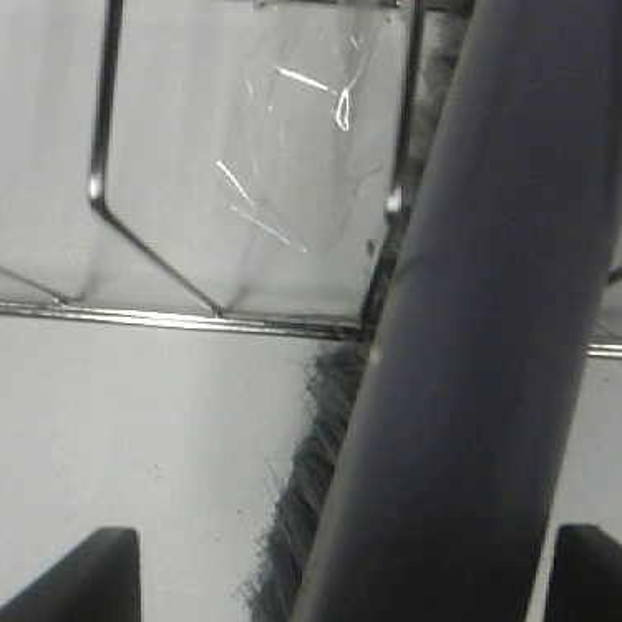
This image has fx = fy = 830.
Where does the purple-grey handle at pixel [476, 415] sit laterally compared with the fingertips? Use metres.
Right 0.017 m
